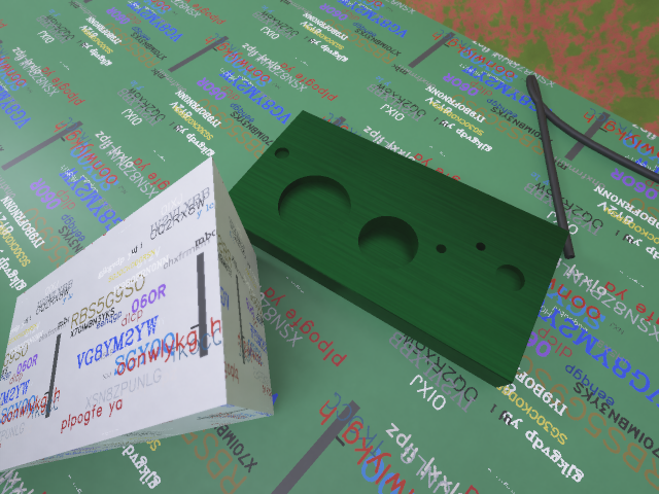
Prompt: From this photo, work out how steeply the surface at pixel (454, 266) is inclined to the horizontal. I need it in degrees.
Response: 0

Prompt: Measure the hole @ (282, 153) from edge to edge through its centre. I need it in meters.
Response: 0.011

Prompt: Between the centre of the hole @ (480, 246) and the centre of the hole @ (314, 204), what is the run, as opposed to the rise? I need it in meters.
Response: 0.112

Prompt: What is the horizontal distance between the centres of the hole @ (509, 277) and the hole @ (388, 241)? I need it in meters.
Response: 0.077

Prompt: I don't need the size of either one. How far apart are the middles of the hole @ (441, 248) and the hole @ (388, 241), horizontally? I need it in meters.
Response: 0.034

